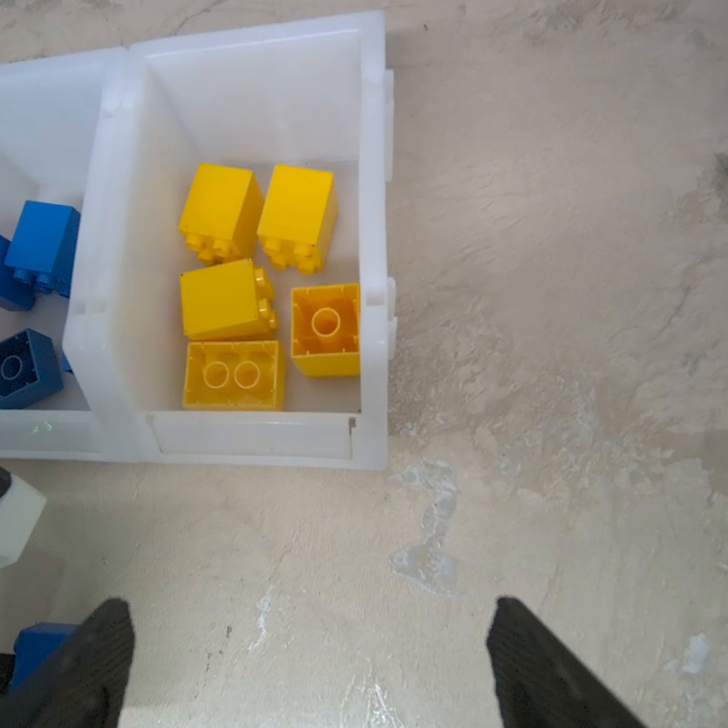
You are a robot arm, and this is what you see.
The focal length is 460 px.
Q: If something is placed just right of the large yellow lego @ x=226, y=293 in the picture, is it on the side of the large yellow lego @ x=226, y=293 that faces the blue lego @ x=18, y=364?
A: no
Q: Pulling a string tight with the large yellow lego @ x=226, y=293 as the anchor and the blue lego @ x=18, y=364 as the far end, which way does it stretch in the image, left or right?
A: left
